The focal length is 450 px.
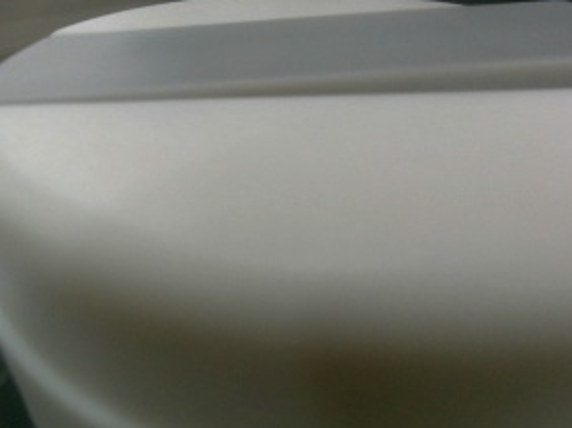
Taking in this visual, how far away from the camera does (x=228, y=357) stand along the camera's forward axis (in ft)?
0.188

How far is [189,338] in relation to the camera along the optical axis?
58 millimetres

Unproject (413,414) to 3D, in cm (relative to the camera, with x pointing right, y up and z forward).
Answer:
(1.6, -2.5, 5.6)

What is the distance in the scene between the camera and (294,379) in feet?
0.184

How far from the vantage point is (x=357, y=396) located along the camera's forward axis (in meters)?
0.056

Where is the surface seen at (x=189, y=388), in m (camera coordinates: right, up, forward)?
(-0.013, -0.023, 0.057)

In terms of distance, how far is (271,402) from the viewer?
0.056 m

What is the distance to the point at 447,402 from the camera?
0.057m

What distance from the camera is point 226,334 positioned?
5.8cm

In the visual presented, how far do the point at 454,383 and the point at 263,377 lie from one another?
0.95 inches

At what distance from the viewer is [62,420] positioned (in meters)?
0.059

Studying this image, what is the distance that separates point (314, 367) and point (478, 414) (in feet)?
0.070

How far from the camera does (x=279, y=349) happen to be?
5.7 cm

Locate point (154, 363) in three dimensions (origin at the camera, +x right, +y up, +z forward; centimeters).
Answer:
(-1.8, -2.0, 5.8)
